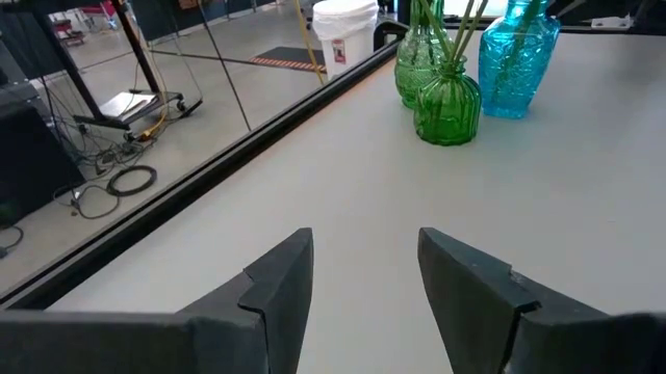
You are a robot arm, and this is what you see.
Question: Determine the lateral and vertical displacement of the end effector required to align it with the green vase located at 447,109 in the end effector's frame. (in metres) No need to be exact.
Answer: I'd say 0.10 m to the right and 0.02 m up.

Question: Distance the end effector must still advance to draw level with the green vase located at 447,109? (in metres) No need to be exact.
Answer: Approximately 0.25 m.

